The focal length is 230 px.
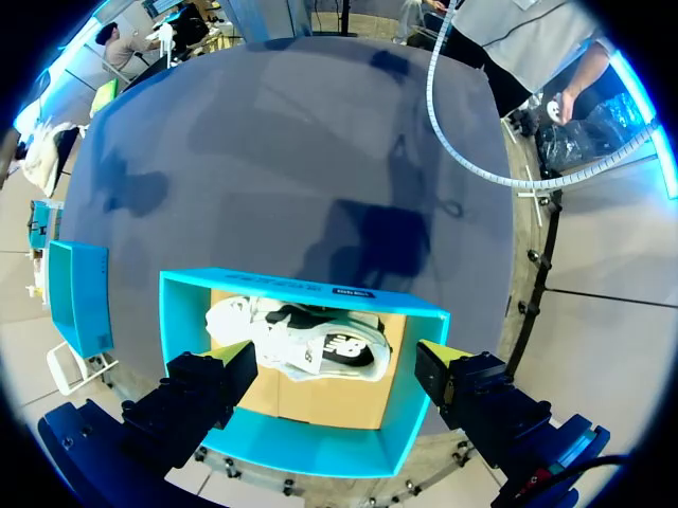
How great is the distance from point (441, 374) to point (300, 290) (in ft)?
0.671

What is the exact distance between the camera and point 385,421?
0.344 metres

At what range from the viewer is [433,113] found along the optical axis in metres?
0.374

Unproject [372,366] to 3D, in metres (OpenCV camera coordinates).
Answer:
(0.048, 0.148, 0.280)

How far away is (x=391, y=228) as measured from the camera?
37.2 cm

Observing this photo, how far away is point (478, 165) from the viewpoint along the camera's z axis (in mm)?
373

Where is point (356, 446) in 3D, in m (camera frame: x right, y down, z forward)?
(0.035, 0.344, 0.305)

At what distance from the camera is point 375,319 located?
1.153ft

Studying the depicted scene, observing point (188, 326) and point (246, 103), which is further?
point (246, 103)

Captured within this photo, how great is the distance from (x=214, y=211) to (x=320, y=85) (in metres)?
0.347

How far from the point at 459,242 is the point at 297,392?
41.1 cm

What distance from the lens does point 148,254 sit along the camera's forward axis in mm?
374

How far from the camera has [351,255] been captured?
372 mm

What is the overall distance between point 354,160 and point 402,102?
0.619 feet

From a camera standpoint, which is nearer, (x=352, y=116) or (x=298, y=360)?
(x=298, y=360)

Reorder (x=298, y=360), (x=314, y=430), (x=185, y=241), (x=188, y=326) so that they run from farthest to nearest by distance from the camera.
(x=185, y=241), (x=314, y=430), (x=188, y=326), (x=298, y=360)

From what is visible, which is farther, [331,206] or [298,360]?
[331,206]

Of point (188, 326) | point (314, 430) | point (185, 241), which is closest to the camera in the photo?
point (188, 326)

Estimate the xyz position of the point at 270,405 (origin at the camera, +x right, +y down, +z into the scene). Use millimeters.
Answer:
(-133, 292, 363)

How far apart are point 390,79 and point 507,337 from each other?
162.2cm

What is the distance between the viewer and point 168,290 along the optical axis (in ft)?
0.804

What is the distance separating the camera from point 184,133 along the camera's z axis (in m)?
0.377

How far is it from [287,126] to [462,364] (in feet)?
1.484
